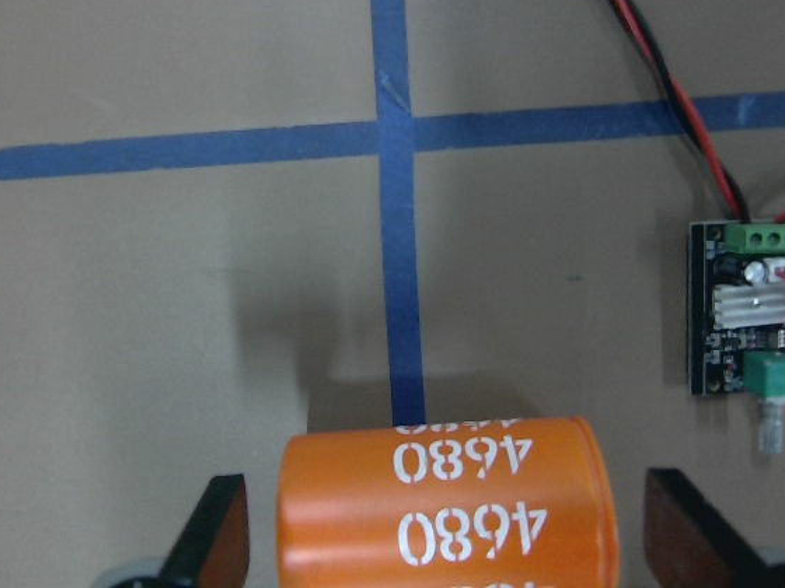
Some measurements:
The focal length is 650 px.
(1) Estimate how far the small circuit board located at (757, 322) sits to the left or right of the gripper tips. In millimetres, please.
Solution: Right: 89 millimetres
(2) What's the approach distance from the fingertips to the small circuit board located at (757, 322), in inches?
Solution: Roughly 0.9 inches
